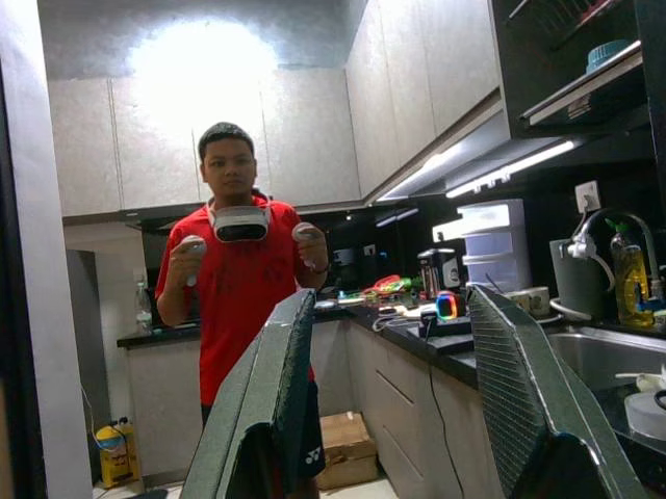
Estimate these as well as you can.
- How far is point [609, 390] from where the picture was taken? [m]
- ~0.653 metres.
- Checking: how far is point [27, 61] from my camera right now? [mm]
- ~1040 millimetres.
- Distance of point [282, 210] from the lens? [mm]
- ~1268 millimetres.
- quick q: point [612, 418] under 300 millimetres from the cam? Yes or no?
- No.
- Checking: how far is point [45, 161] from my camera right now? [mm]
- ~1059 millimetres.
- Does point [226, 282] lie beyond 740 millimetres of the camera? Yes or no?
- Yes.
